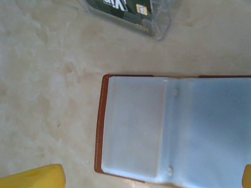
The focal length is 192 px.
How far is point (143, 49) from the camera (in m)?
0.20
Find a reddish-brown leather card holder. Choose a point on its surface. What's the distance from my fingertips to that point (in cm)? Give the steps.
Where the fingertips would meet: at (154, 174), depth ≈ 9.3 cm
Reddish-brown leather card holder: at (182, 130), depth ≈ 16.8 cm
Forward = object depth − fingertip depth = 16.8 − 9.3 = 7.5 cm
Right of the fingertips ≈ 2.5 cm
Down from the fingertips ≈ -1.1 cm
Straight-line distance = √(forward² + right² + down²) = √(7.5² + 2.5² + (-1.1)²) = 8.0 cm
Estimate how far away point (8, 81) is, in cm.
25.6
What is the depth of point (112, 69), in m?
0.21
